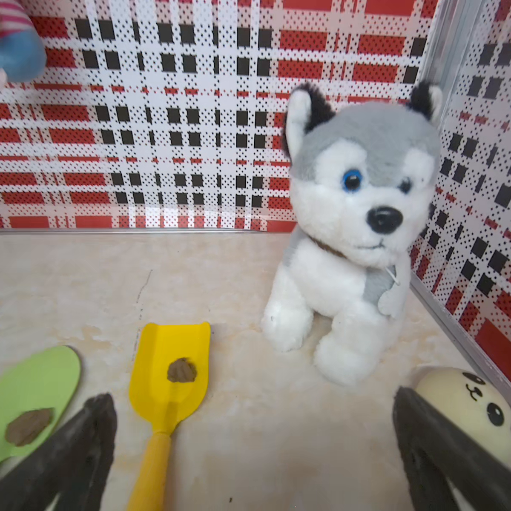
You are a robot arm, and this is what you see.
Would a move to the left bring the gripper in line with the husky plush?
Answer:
No
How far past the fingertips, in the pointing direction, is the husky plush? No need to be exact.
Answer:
0.13 metres
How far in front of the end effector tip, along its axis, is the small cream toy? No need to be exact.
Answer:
0.08 metres
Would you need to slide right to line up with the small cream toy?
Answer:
Yes
